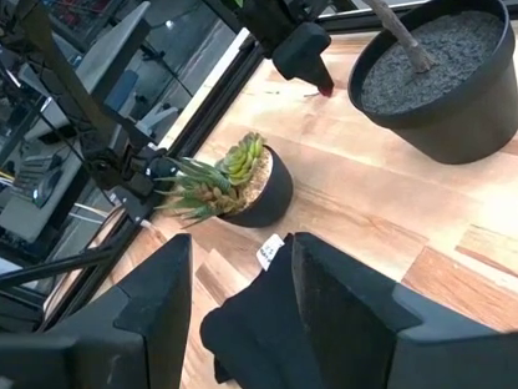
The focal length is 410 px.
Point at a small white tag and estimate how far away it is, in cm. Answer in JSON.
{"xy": [272, 246], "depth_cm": 45.8}
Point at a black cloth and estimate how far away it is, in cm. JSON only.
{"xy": [253, 334], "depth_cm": 38.6}
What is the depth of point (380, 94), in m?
0.344
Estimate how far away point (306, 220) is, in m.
0.445
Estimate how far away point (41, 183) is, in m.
1.176
